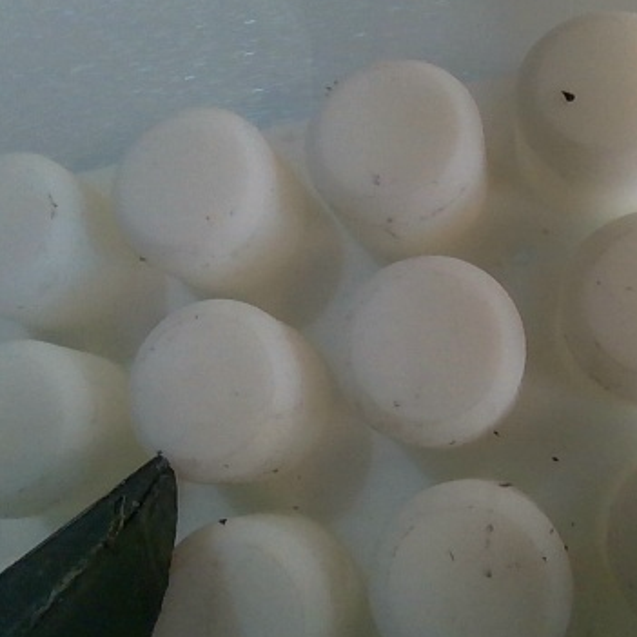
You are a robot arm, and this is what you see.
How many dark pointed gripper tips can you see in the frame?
There is one, coming in from the lower left.

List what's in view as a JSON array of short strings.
["off-white round studs", "dark pointed gripper tip", "small dark specks", "pale surface"]

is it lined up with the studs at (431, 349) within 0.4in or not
nope

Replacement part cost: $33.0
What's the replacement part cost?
33.0 dollars

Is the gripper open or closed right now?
I can't tell from this view, since not enough of the gripper is in frame.

